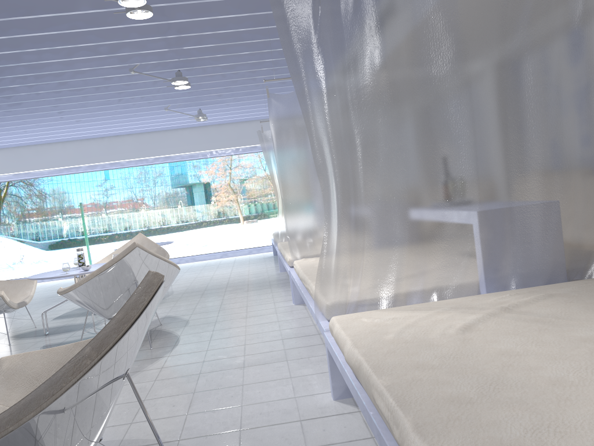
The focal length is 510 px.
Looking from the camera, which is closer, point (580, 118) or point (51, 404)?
point (51, 404)

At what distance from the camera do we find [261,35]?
488 centimetres

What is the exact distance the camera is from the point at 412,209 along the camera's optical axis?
234 cm

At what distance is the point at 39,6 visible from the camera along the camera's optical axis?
12.1 feet

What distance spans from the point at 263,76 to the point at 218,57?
2.82 feet

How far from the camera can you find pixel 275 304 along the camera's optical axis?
4.65 meters

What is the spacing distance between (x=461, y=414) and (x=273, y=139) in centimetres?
358

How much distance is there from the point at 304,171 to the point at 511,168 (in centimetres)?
230

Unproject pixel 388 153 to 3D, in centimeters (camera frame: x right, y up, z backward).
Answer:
(42, 32, -233)

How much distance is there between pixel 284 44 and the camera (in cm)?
230

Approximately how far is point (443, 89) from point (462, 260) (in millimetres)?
788

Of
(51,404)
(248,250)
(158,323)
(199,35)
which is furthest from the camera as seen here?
(248,250)

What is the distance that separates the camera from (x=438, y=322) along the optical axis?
1.84 m

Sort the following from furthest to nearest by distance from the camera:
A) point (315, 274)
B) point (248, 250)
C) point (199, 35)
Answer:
point (248, 250) > point (199, 35) > point (315, 274)

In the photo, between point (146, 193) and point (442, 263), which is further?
point (146, 193)

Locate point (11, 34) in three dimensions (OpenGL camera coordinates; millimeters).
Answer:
(-2229, 1472, -4022)

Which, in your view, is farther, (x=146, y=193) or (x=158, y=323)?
(x=146, y=193)

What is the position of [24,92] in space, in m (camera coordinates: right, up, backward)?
(-3.02, 1.45, -5.71)

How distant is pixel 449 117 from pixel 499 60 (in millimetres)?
384

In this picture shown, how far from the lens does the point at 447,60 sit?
2.33m

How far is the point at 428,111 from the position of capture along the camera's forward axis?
2357 mm

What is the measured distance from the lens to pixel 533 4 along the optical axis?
2379 mm

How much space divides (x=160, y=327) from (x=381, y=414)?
3.27m
